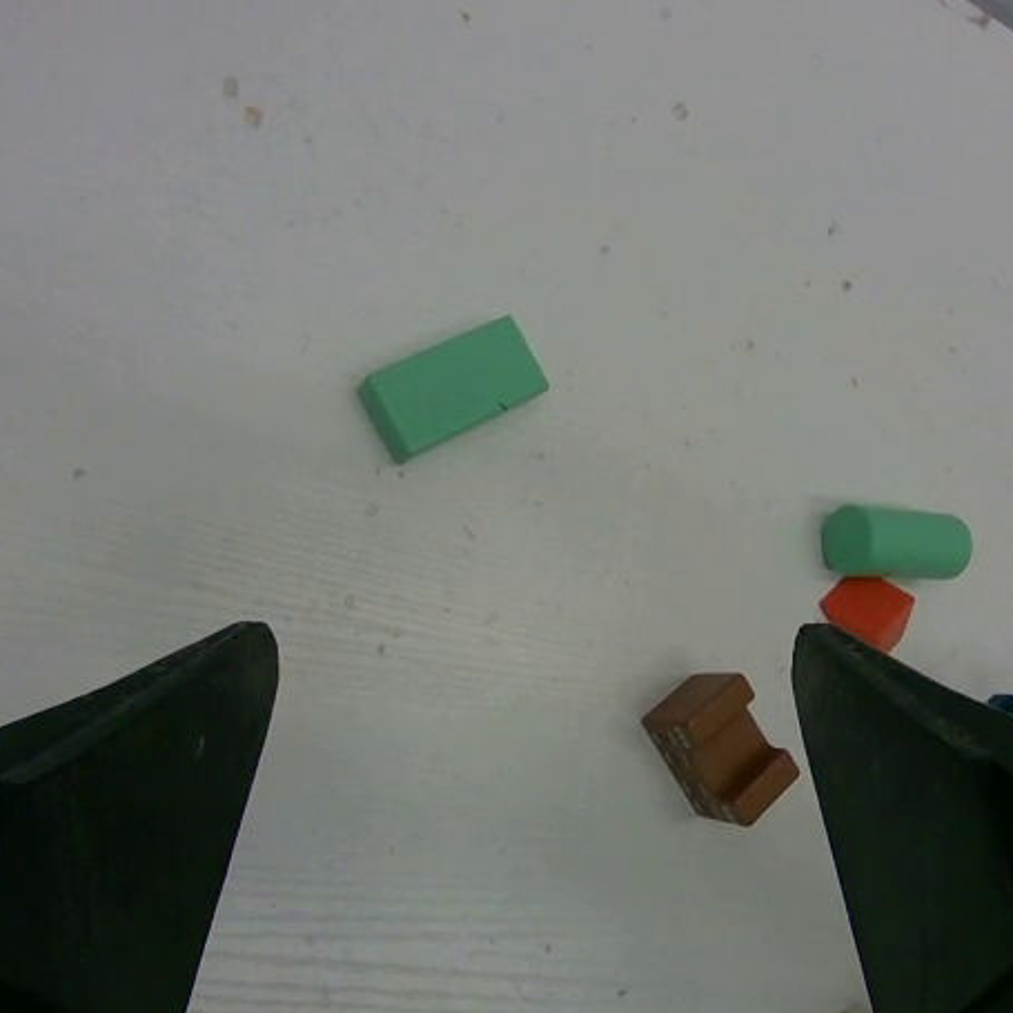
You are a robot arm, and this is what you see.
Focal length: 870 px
how big is the rounded green block @ 900,544 lengthwise
A) 5.0 in
B) 2.6 in
Answer:
B
Is the brown notched wooden block @ 702,729 small enough across to fit a 1.9 in opening?
A) No
B) Yes
Answer:
B
Say the depth of the rounded green block @ 900,544.
A) 7.4 in
B) 26.1 in
C) 48.9 in
D) 13.9 in
Answer:
D
Width of the rounded green block @ 900,544 greater than 0.42 in?
A) Yes
B) No
Answer:
A
Calculate the distance from the rounded green block @ 900,544 to the brown notched wooden block @ 702,729.
A) 4.8 in
B) 2.9 in
C) 1.7 in
D) 8.1 in
Answer:
A
How long is the brown notched wooden block @ 702,729 physically?
A) 2.1 in
B) 0.7 in
C) 0.5 in
D) 1.2 in
Answer:
A
